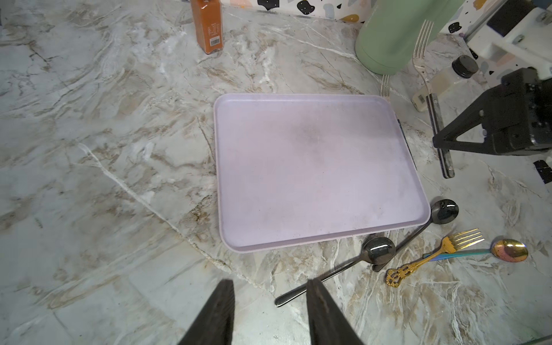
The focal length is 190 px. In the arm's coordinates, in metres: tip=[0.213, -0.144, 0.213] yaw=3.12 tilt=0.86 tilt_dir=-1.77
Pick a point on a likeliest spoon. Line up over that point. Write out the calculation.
Likeliest spoon: at (378, 249)
Going straight down, the gripper lands at: (245, 266)
Offset right in the image ≈ 0.204 m
Offset up in the image ≈ 0.021 m
Image right, in the arm's axes = (cos(yaw), sin(yaw)) = (cos(3.12), sin(3.12)) = (-1.000, 0.022)
Image up, in the arm's axes = (-sin(yaw), cos(yaw)) = (-0.022, -1.000)
Move = offset right * image right + offset up * image up = 0.204 * (-1.000, 0.022) + 0.021 * (-0.022, -1.000) = (-0.204, -0.017) m
Target = tip + move = (0.213, -0.144) + (-0.204, -0.017) = (0.009, -0.161) m
Distance to move = sqrt((-0.204)^2 + (-0.017)^2) = 0.205 m
Lined up before the move (within 0.02 m)? 0.205 >= 0.02, so no
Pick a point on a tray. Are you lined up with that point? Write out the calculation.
Tray: at (319, 178)
Going straight down, the gripper lands at: (245, 266)
Offset right in the image ≈ 0.120 m
Offset up in the image ≈ 0.132 m
Image right, in the arm's axes = (cos(yaw), sin(yaw)) = (cos(3.12), sin(3.12)) = (-1.000, 0.022)
Image up, in the arm's axes = (-sin(yaw), cos(yaw)) = (-0.022, -1.000)
Move = offset right * image right + offset up * image up = 0.120 * (-1.000, 0.022) + 0.132 * (-0.022, -1.000) = (-0.123, -0.129) m
Target = tip + move = (0.213, -0.144) + (-0.123, -0.129) = (0.090, -0.273) m
Distance to move = sqrt((-0.123)^2 + (-0.129)^2) = 0.178 m
Lined up (within 0.02 m)? 0.178 >= 0.02, so no
